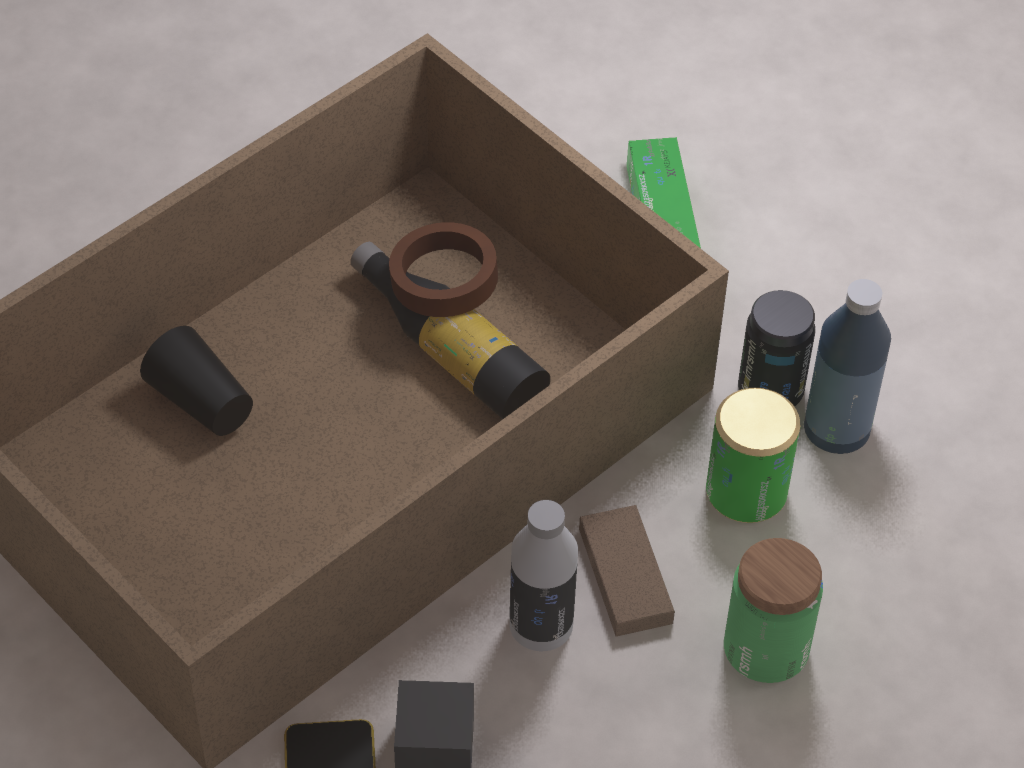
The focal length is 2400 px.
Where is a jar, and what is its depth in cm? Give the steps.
Location: (773, 610)
Edge pixels: (730, 601), (816, 619)
Apparent span = √((816 − 730)² + (619 − 601)²) = 88 px
Actual span ≈ 7.2 cm
Distance from the camera = focal length × actual span / apparent span = 2400 × 7.2 / 88 = 196.4 cm
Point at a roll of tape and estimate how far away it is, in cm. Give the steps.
Location: (445, 297)
Edge pixels: (390, 275), (496, 263)
Apparent span = √((496 − 390)² + (275 − 263)²) = 107 px
Actual span ≈ 9.9 cm
Distance from the camera = focal length × actual span / apparent span = 2400 × 9.9 / 107 = 222.1 cm
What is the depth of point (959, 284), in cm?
232.3
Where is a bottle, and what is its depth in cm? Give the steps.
Location: (543, 579)
Edge pixels: (511, 574), (576, 576)
Apparent span = √((576 − 511)² + (576 − 574)²) = 65 px
Actual span ≈ 5.4 cm
Distance from the camera = focal length × actual span / apparent span = 2400 × 5.4 / 65 = 199.4 cm
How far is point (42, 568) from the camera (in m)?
2.030
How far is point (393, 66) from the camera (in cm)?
225.4
